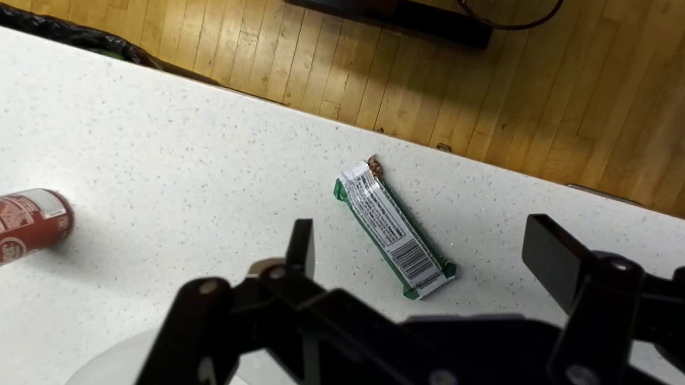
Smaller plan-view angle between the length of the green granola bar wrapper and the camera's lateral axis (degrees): 54 deg
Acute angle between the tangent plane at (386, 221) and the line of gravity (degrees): 89 deg
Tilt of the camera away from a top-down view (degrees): 11 deg
